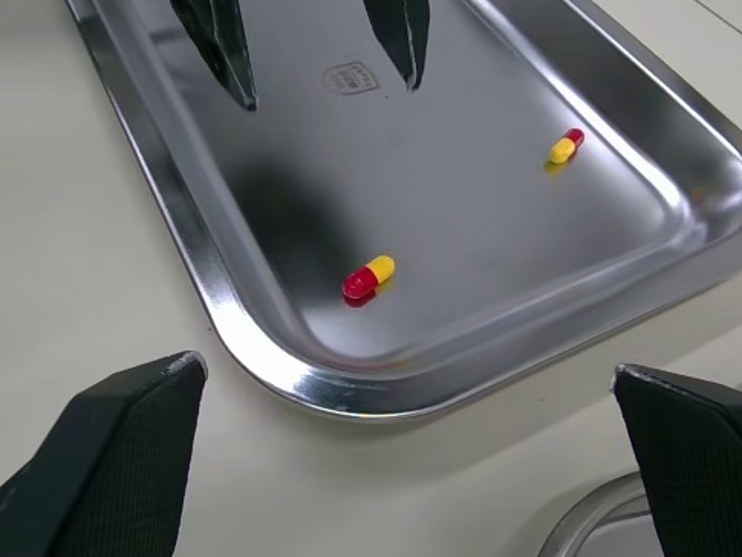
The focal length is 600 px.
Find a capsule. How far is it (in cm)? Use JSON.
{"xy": [374, 274], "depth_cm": 19.4}
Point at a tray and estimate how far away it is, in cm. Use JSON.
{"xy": [527, 262], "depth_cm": 21.1}
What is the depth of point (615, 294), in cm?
17.6
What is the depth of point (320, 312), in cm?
19.2
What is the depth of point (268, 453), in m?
0.166
